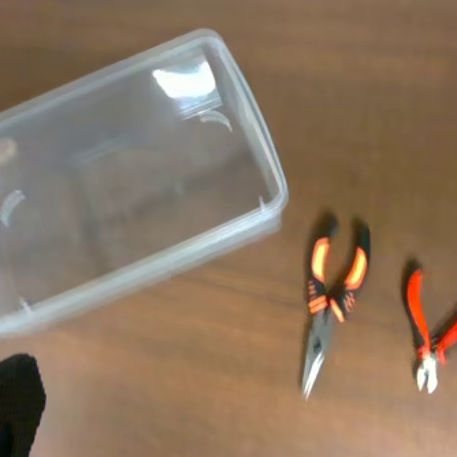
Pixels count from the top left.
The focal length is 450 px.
[request] What lateral offset do the fingertips have to make up to be aligned with the container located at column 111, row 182?
[reply] 16.0 centimeters left
[request] Along the approach direction, how far is the container past the fingertips?
[reply] around 38.7 centimeters
